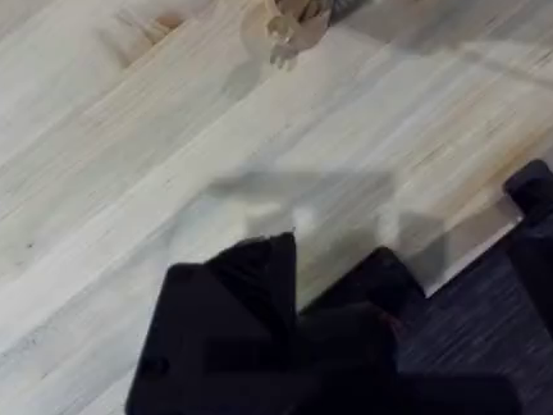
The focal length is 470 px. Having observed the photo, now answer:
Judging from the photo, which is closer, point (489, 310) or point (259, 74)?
point (259, 74)

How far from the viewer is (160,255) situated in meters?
0.45

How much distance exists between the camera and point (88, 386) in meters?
0.46

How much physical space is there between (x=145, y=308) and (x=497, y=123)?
15.32 inches

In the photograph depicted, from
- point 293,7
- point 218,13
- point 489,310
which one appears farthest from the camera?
point 489,310

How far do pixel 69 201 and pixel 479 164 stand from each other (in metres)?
0.40

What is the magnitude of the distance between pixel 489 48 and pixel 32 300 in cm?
50.5

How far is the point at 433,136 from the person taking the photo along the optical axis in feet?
1.49

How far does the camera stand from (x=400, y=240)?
45.6 cm

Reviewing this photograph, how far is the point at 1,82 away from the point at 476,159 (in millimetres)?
461

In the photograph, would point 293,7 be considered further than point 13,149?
No

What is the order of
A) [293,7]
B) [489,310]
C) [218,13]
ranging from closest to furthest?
1. [293,7]
2. [218,13]
3. [489,310]

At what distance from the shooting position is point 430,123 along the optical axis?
0.45 m

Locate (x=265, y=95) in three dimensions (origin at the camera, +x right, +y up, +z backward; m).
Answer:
(-0.010, 0.108, -0.452)

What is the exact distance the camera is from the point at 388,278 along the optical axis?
444 millimetres

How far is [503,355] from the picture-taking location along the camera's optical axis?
4.211 ft

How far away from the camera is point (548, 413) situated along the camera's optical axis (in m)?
1.28

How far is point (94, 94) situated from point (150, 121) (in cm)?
5.8

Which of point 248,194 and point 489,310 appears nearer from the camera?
point 248,194

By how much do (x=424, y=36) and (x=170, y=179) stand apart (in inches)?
11.15

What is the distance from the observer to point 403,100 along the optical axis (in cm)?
45.3

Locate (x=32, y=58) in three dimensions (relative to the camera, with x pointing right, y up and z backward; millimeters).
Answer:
(-229, 140, -450)

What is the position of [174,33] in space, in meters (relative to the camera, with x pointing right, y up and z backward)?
(-0.096, 0.165, -0.450)
